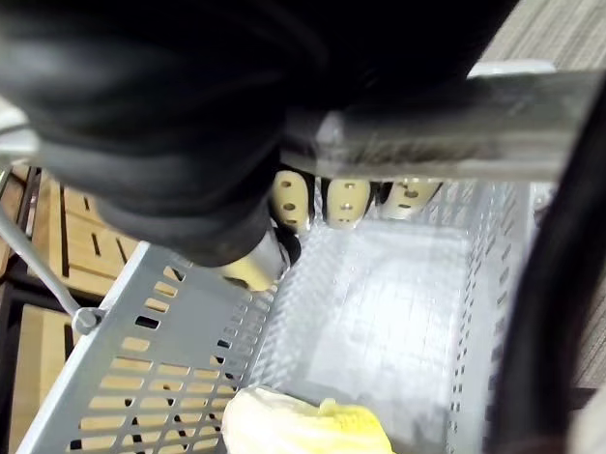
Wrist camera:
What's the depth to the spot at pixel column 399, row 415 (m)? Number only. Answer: 0.267
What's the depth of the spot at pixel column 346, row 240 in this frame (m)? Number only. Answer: 0.366
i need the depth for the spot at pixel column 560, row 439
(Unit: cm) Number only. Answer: 9.9
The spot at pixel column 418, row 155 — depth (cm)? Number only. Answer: 6.2
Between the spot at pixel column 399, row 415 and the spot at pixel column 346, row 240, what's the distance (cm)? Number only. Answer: 19.1
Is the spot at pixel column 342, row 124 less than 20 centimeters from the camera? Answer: yes
